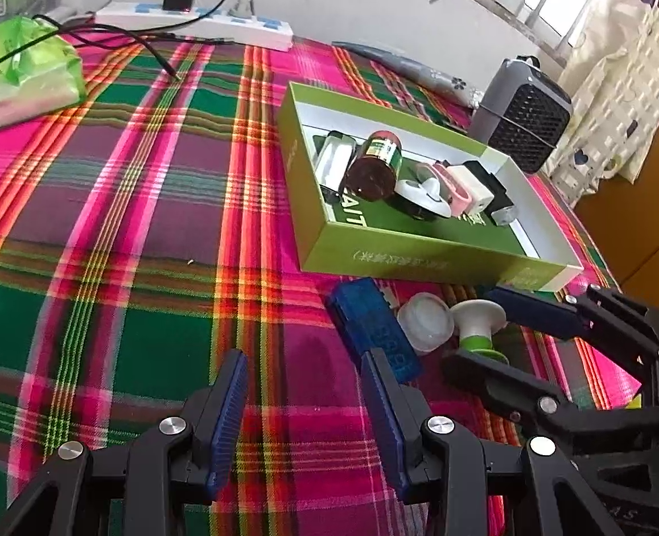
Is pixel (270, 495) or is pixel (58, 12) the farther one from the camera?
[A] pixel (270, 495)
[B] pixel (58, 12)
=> B
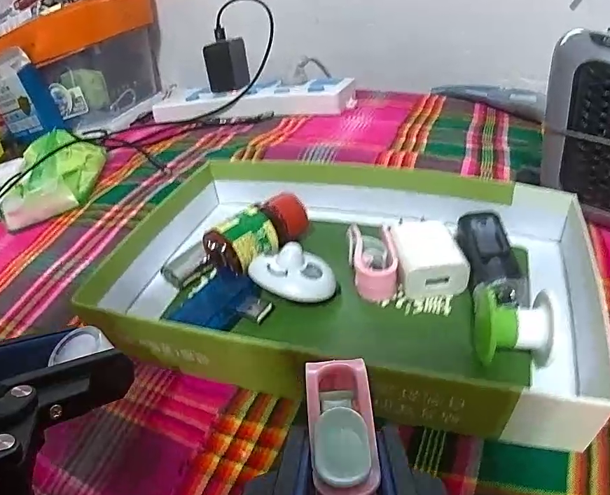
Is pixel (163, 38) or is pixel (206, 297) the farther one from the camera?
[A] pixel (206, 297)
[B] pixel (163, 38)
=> B
